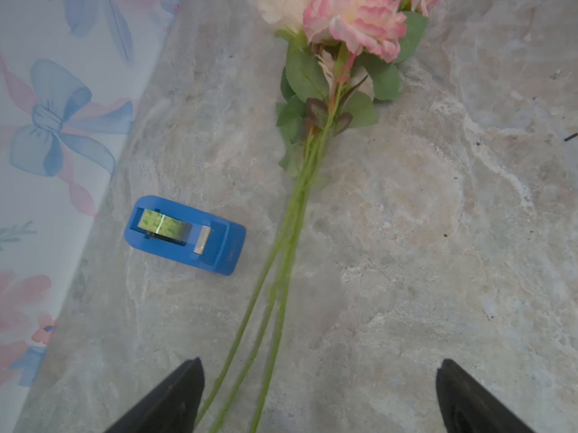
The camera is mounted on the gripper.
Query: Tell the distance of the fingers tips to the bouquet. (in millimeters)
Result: 193
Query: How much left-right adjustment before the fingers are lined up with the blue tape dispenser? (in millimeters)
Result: left 145
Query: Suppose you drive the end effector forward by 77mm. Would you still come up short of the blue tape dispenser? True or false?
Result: True
